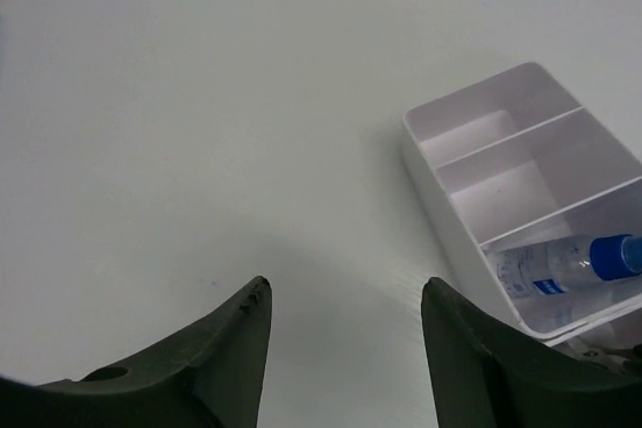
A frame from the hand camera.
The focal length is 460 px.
<question>If I add a logo on one half, which half makes it overlap the blue-capped bottle at pixel (585, 261), right or left?</question>
<answer>right</answer>
<question>Which direction of camera yaw, right or left, would bring the organiser at pixel (521, 185) closer to the middle of the image?</question>
<answer>right</answer>
